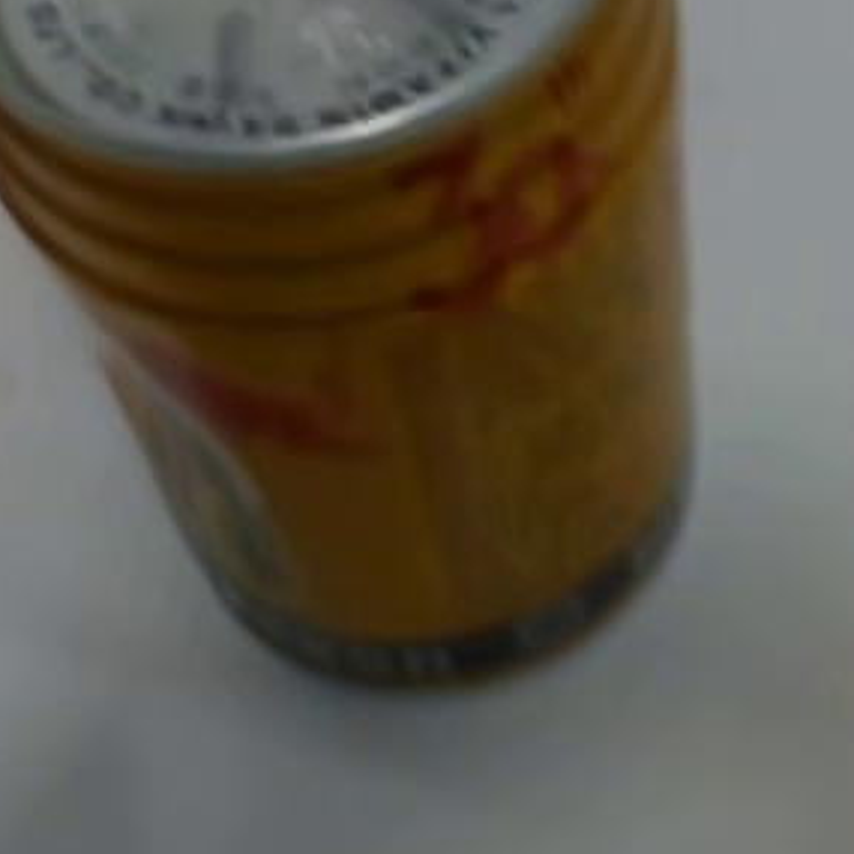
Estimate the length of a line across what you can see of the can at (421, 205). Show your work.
Actual size ≈ 5.9 cm
Edges: (15, 218), (682, 197)
Apparent size = √((682 - 15)² + (218 - 197)²) = 667 px
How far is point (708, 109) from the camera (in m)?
0.250
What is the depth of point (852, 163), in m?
0.242
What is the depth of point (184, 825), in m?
0.202
